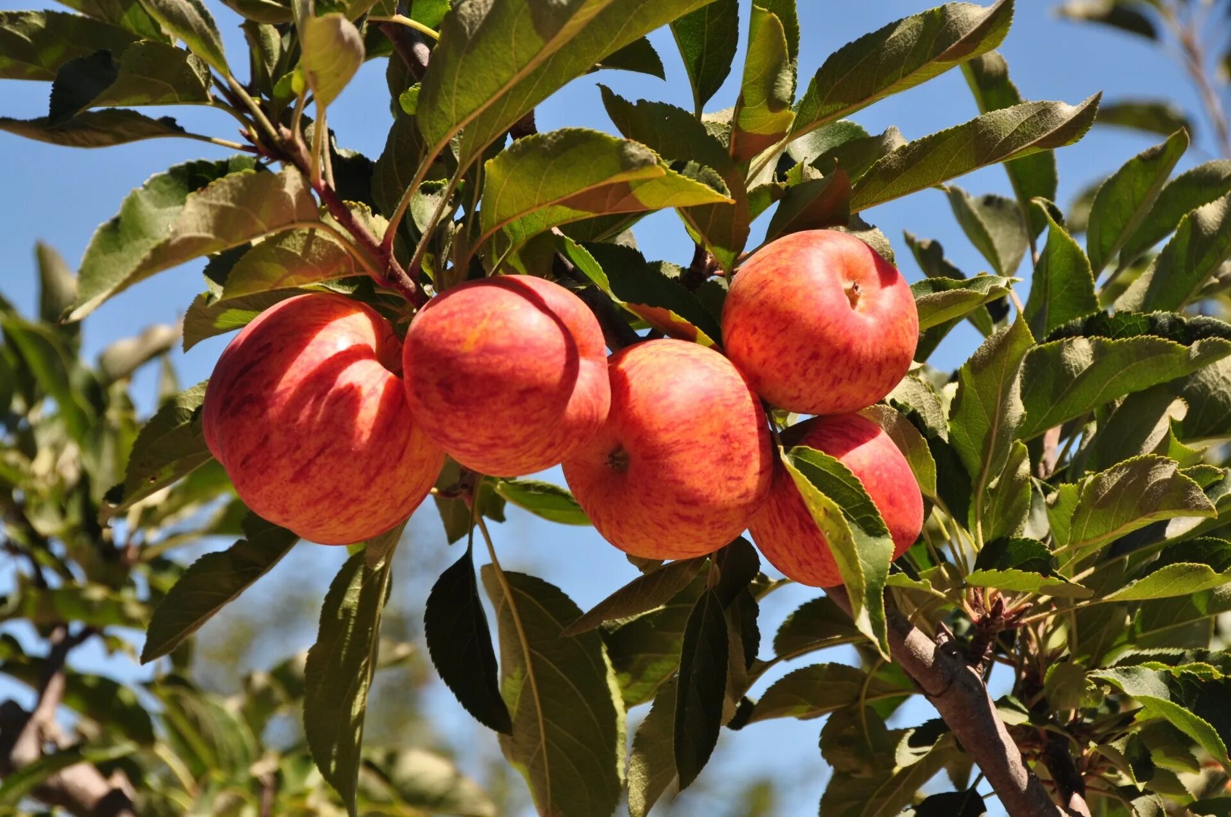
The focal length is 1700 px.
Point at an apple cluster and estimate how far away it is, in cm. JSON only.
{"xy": [581, 407], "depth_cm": 48.3}
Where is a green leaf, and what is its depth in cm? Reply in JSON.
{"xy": [974, 148], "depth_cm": 55.3}
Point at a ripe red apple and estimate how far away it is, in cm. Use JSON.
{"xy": [320, 421], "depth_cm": 48.3}
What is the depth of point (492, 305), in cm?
47.3
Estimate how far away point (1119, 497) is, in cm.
54.7
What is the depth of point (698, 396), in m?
0.499
